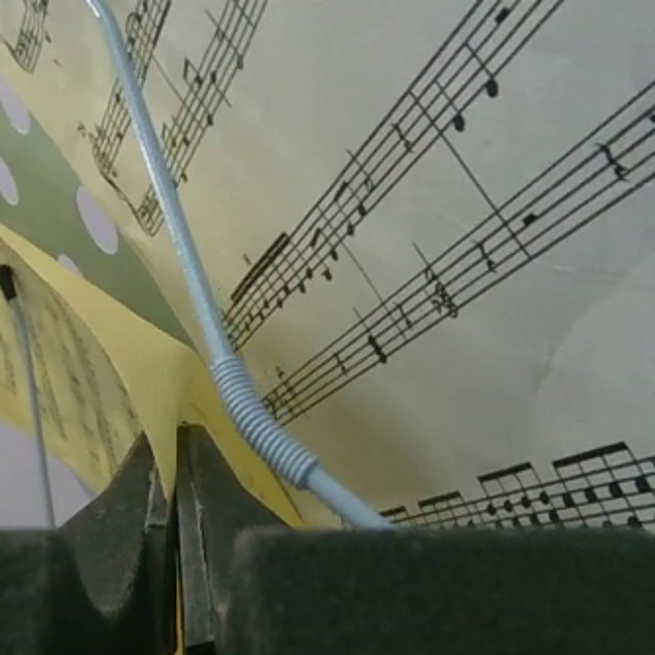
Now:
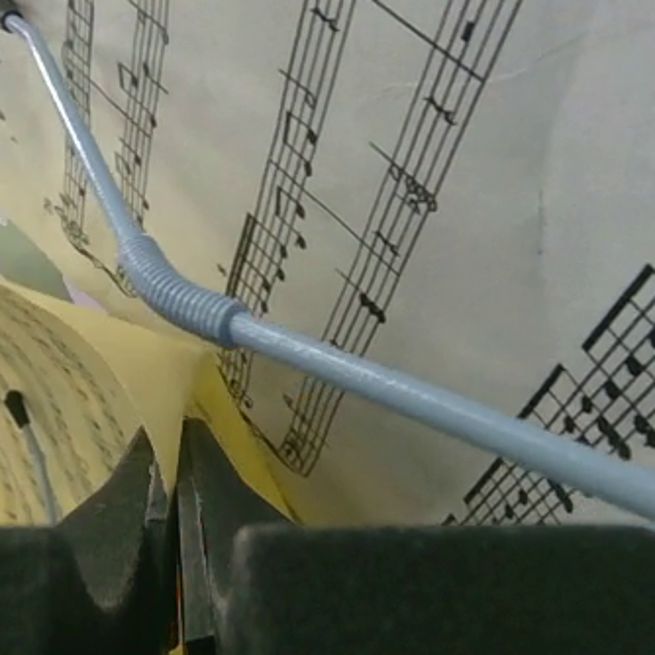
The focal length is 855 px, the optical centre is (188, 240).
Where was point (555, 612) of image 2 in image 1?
on the gripper
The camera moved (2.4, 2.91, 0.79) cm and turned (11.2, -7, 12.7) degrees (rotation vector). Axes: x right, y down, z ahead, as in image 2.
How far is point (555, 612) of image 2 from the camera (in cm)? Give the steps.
Match in image 1: it moves with the camera, so can't triangulate
Depth ≈ 4.1 cm
